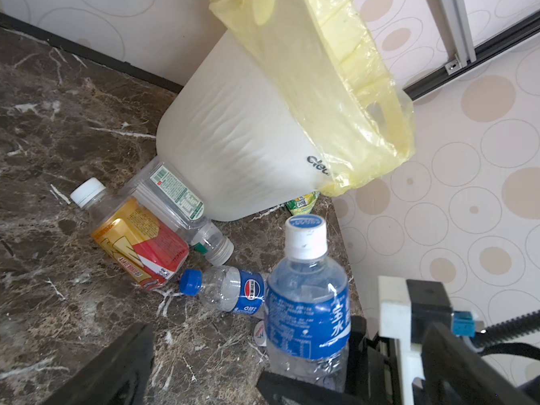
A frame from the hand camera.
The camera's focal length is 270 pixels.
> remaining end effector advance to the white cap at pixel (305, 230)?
9.0 centimeters
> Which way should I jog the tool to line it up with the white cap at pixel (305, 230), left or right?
Right
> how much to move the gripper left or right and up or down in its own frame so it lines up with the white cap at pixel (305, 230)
1.4 centimeters right, 2.1 centimeters down
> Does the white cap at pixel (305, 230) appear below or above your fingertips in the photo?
Above
